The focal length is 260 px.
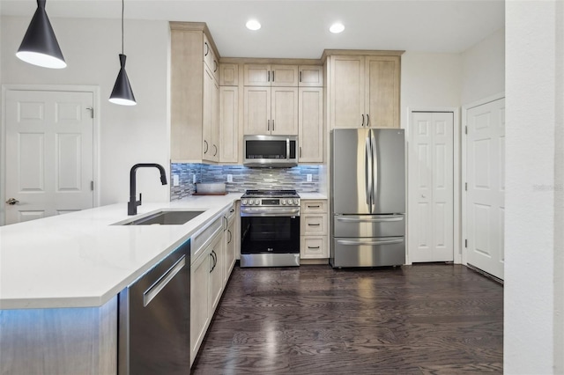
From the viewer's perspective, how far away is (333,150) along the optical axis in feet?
10.9

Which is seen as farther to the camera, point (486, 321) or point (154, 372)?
point (486, 321)

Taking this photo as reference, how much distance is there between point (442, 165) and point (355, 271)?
1.90 meters

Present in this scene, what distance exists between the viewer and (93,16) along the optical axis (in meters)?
2.62

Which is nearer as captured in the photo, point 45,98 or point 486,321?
point 486,321

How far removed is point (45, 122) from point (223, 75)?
83.8 inches

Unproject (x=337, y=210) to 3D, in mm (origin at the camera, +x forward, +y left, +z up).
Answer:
(3312, -709, -301)

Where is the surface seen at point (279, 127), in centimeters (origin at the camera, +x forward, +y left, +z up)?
(373, 3, 88)

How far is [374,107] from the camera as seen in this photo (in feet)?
11.6

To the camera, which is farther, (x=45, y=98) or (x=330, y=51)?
(x=330, y=51)

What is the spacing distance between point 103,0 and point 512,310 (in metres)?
3.53

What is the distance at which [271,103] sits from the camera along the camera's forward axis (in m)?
3.72

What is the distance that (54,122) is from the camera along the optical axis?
8.64 feet

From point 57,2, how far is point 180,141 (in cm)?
164

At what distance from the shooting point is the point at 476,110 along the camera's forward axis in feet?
10.9

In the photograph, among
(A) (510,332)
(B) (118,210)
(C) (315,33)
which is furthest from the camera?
(C) (315,33)

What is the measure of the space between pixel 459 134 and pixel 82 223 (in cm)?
424

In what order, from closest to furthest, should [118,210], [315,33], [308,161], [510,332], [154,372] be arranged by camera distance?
[510,332] → [154,372] → [118,210] → [315,33] → [308,161]

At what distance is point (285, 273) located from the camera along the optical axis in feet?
10.6

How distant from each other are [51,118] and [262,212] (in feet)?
8.01

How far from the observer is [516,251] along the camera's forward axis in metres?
0.70

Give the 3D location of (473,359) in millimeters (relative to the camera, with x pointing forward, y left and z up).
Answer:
(1732, -1291, -1160)

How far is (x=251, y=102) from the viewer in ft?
12.2
